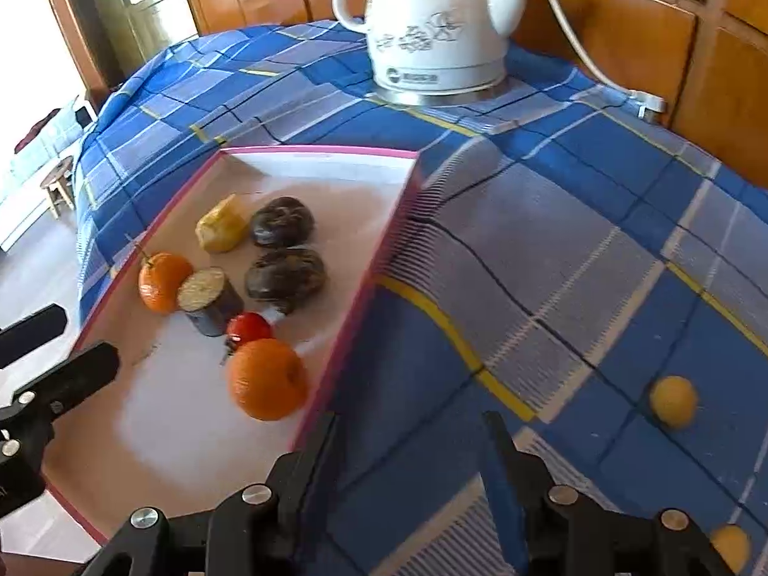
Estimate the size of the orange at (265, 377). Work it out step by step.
Actual size ~ 3.8 cm
Edge pixels: (248, 342), (285, 416)
Size in pixels = sqrt((285 - 248)**2 + (416 - 342)**2) = 83 px
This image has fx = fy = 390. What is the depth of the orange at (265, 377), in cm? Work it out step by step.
Distance = focal length * actual size / size in pixels = 390 * 3.8 / 83 = 17.9 cm
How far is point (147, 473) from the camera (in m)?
0.172
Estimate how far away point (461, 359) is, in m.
0.197
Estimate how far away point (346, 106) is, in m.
0.369
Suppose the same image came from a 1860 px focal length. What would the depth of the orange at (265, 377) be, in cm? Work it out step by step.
Distance = focal length * actual size / size in pixels = 1860 * 3.8 / 83 = 85.2 cm
